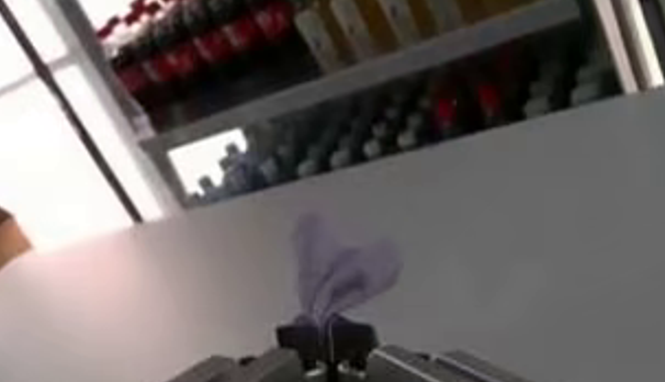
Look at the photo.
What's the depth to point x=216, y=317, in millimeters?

508 millimeters

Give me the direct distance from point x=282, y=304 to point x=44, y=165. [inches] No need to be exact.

98 inches

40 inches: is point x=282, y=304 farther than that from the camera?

No

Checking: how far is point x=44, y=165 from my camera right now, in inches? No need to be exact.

107 inches

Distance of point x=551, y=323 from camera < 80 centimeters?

Yes

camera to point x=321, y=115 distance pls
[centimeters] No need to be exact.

146 centimeters

